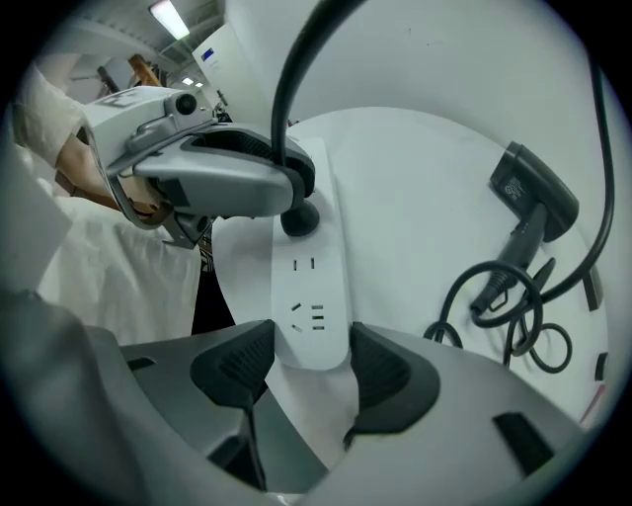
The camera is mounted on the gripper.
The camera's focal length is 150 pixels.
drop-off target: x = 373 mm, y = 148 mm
Depth reading at the white power strip at column 308, row 296, in meters? Answer in a sentence.

That's 0.097m.

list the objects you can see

I can see a white power strip, a black hair dryer with a coiled cord, a black plug and cable, a white table, and gripper jaws.

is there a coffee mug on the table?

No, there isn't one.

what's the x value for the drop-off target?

The drop-off target's x value is 373 mm.

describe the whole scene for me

A gripper's jaws reach over a white table, and a second gripper is at the upper left near a black plug. Part of a person in light clothing shows on the left, and ceiling lights are visible in the background.

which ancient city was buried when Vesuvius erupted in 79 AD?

Pompeii

